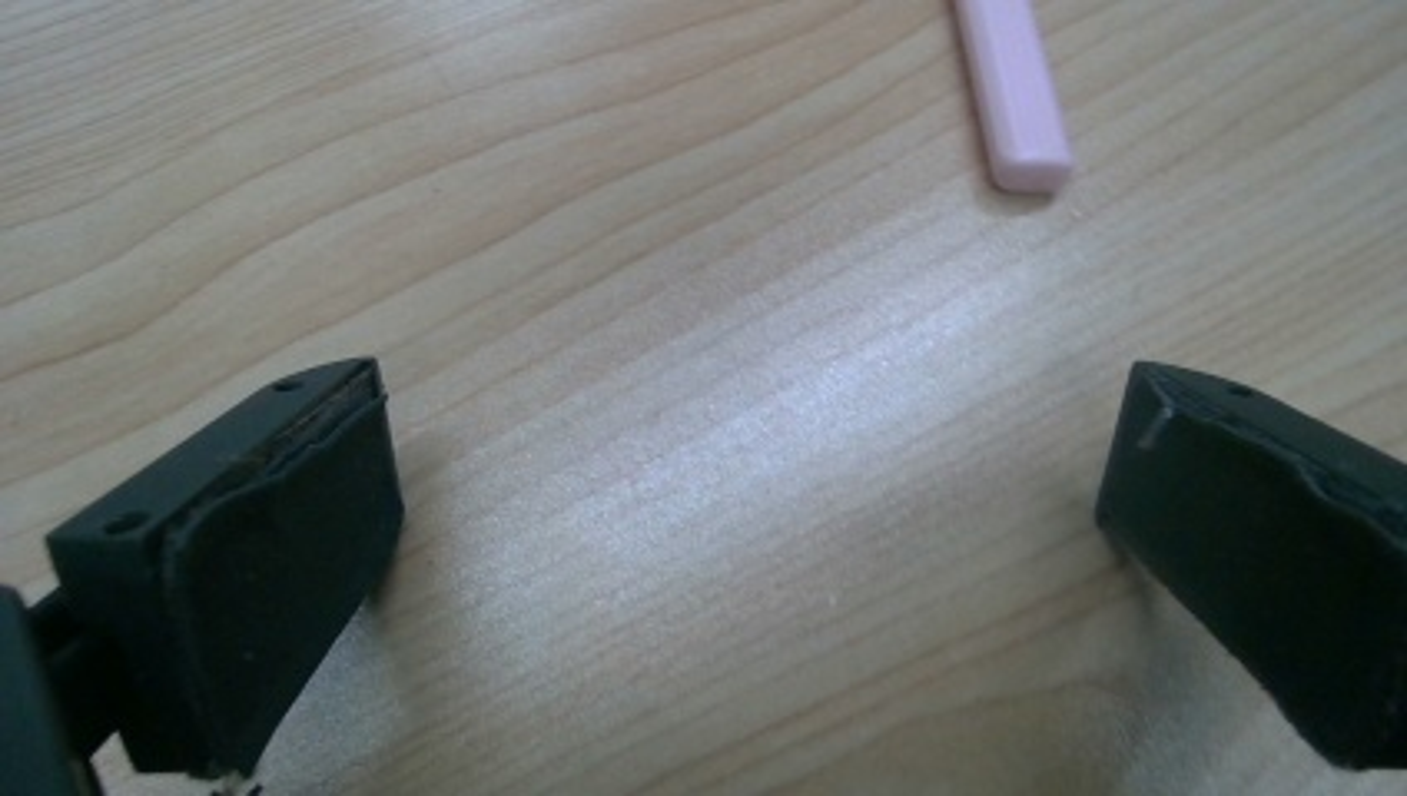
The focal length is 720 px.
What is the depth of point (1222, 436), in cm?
6.9
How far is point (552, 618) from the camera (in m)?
0.093
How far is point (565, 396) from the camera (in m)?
0.105
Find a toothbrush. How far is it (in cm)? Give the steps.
Location: (1017, 87)
Opposite edges: (972, 104), (1053, 86)
Apparent span = √((1053 - 972)² + (104 - 86)²) = 83 px
True span ≈ 1.3 cm
Distance from the camera = focal length × true span / apparent span = 720 × 1.3 / 83 = 11.3 cm
